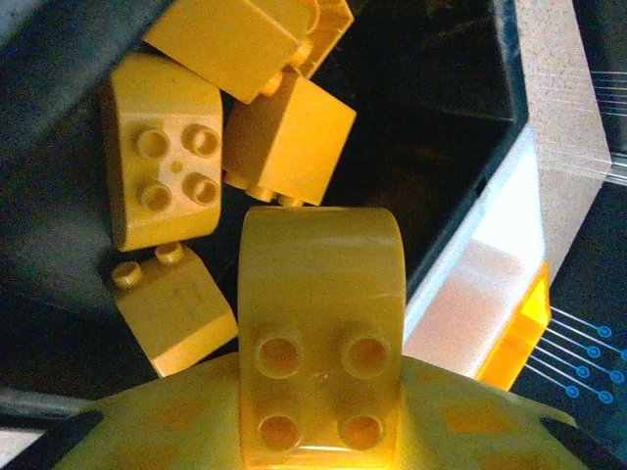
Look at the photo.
Operator: What would you say the width of the yellow lego located at (162, 112) is? Give it in cm.
Robot: About 3.4 centimeters across.
Operator: closer to camera: the yellow brick located at (172, 305) or the yellow lego located at (162, 112)?
Robot: The yellow lego is the nearer one.
Operator: Please estimate the real-world length of the yellow lego located at (162, 112), taking its longest visible dimension. Give it in cm.
Robot: Around 5.7 centimeters, longest side.
